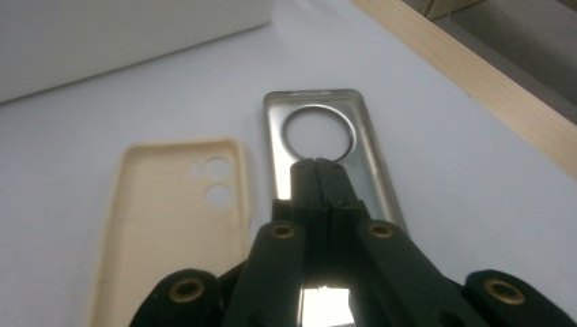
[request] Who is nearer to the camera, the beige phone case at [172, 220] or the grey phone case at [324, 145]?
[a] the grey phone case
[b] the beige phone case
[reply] b
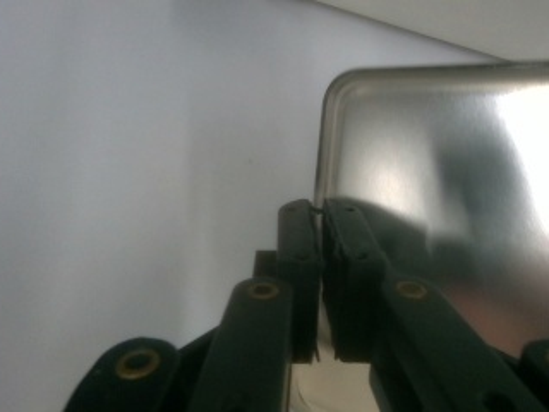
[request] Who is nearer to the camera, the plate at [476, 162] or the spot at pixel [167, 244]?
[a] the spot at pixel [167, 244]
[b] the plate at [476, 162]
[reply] b
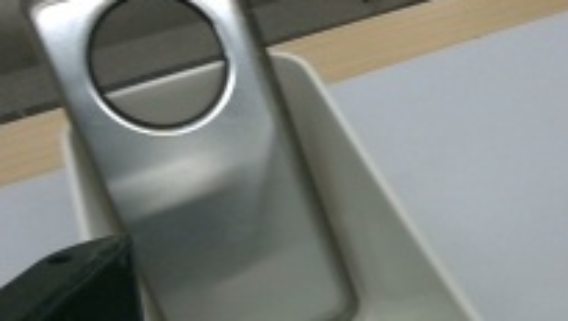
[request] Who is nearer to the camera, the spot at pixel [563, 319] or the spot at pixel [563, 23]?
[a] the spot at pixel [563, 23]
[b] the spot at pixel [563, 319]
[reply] b
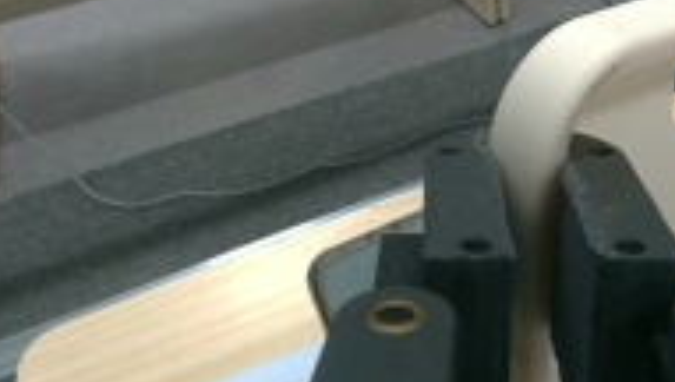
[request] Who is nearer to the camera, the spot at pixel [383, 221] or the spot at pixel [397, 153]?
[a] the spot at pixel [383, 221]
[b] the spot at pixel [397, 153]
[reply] a
